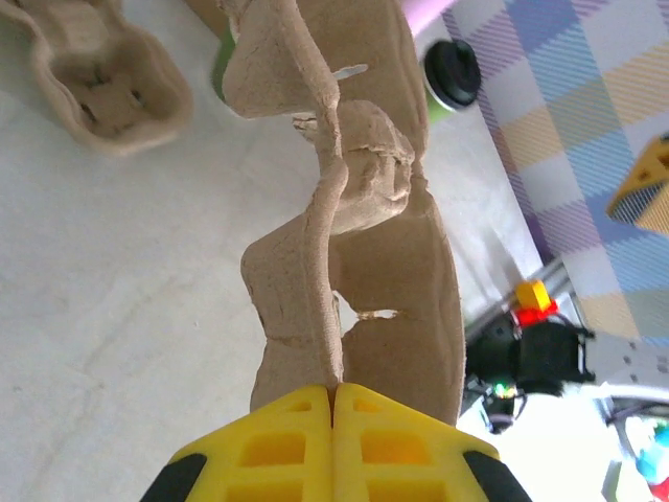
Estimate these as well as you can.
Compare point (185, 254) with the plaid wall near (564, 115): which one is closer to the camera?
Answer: point (185, 254)
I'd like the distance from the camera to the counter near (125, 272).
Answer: approximately 35.5 centimeters
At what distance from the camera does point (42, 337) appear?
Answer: approximately 31.3 centimeters
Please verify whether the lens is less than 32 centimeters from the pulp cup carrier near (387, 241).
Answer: yep
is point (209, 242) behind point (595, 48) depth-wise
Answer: nope
